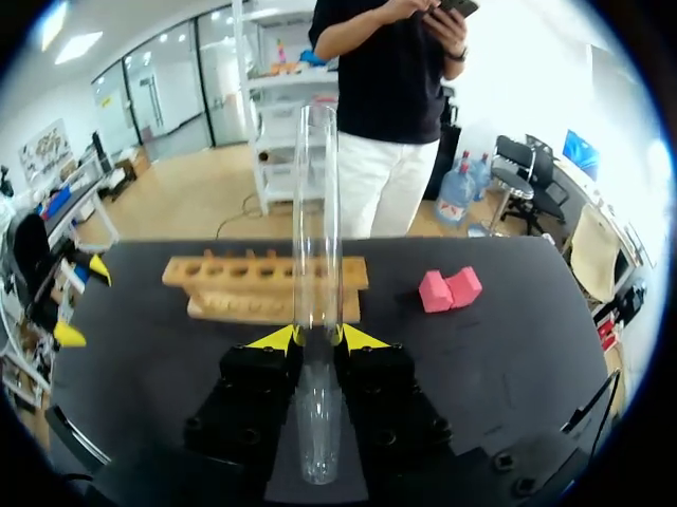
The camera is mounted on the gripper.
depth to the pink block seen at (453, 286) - 28.0 centimeters
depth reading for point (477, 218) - 165.0 centimeters
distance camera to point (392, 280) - 31.9 centimeters
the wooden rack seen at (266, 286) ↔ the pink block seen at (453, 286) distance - 25.3 centimeters
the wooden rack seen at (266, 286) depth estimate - 21.7 centimeters
